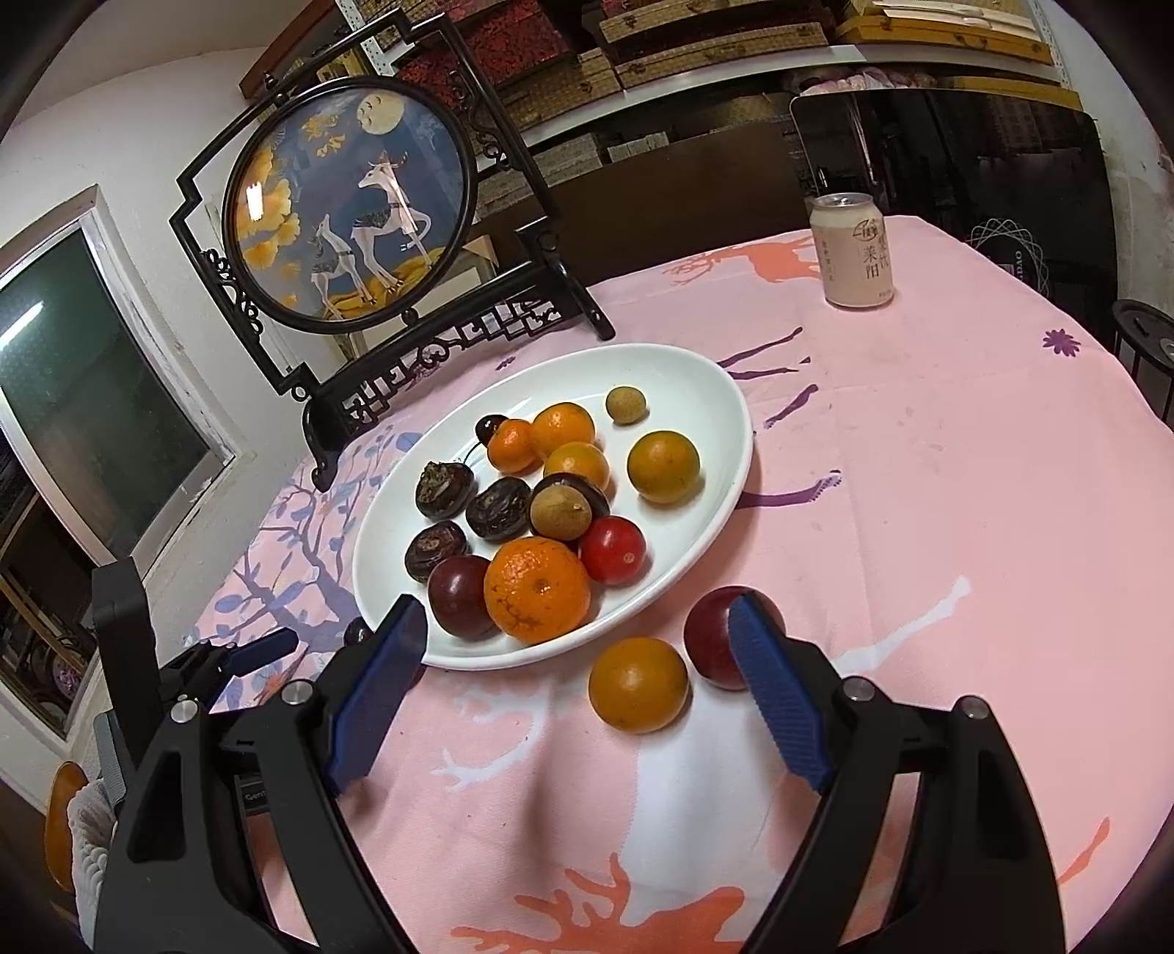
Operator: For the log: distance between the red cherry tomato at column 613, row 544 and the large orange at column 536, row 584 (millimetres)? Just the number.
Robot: 37
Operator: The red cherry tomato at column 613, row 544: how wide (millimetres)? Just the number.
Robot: 28
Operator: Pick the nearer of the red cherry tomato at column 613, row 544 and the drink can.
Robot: red cherry tomato
